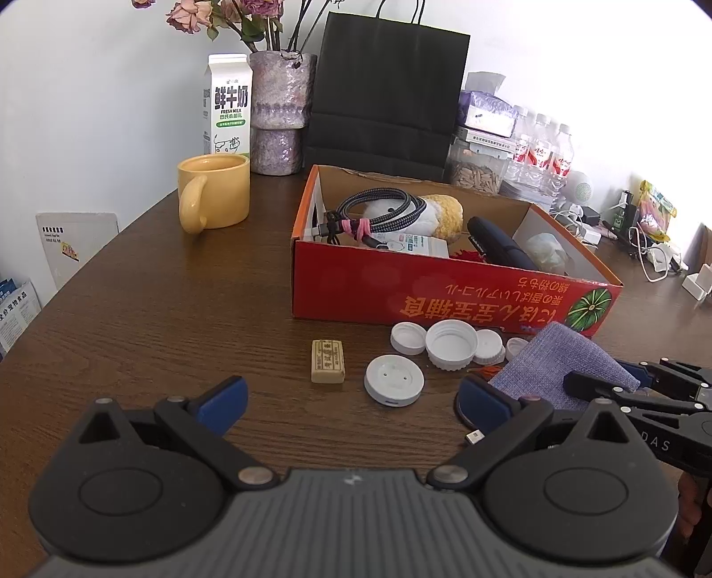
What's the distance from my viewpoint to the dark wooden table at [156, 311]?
~10.0 inches.

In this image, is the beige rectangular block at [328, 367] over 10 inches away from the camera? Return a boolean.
False

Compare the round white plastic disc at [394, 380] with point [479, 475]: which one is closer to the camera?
Point [479, 475].

